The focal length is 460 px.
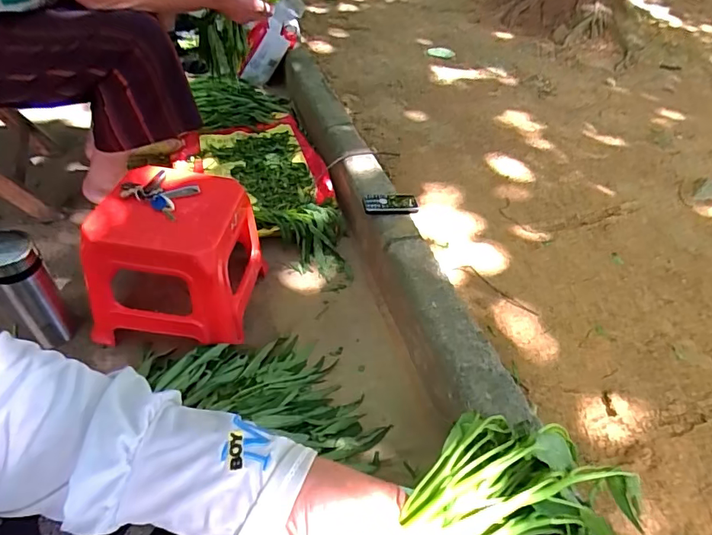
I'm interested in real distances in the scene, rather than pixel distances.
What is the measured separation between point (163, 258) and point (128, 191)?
0.16 metres

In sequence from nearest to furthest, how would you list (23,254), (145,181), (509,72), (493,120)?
(23,254)
(145,181)
(493,120)
(509,72)

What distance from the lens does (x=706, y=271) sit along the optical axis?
1.08 metres

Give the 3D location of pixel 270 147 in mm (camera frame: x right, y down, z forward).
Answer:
(-248, -350, 1338)

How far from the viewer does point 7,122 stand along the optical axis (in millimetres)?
1154

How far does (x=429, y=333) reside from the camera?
81.3 centimetres

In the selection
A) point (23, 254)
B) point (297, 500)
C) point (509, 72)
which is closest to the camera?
point (297, 500)

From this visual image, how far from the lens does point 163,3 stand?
0.86 m

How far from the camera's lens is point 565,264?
1.05 m

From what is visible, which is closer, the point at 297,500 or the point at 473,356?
the point at 297,500

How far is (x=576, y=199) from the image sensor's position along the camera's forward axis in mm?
1255

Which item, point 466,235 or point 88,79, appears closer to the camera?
point 88,79

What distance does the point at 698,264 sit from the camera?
1.10 m

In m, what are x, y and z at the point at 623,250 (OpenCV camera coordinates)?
(0.647, -0.042, 1.110)

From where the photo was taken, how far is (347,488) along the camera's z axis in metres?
0.25

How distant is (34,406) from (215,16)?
1.02 m

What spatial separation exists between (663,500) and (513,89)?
1.49 metres

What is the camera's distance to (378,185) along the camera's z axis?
109.2cm

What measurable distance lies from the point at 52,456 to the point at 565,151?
5.091ft

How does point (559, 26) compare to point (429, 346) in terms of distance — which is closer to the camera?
point (429, 346)

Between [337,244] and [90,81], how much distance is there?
605 mm

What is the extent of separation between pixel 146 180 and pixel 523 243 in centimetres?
83.0

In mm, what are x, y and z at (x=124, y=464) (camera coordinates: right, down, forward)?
(-120, 101, 237)
